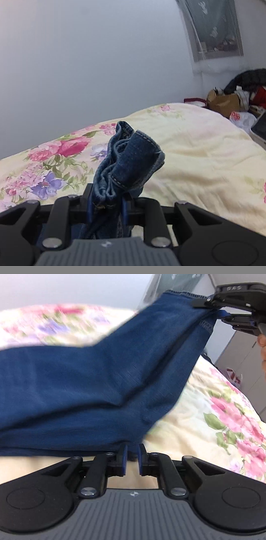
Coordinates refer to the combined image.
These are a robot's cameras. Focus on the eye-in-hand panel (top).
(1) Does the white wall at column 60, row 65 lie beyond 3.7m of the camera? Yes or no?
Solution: no
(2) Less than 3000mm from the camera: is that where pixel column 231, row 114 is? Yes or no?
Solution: yes
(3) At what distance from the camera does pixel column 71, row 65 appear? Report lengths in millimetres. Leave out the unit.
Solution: 1564
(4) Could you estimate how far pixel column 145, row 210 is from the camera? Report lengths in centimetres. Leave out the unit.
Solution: 8.5
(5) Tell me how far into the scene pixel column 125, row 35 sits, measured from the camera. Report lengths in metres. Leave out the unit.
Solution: 1.571
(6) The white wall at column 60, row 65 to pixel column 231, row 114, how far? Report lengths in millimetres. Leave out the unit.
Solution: 1651
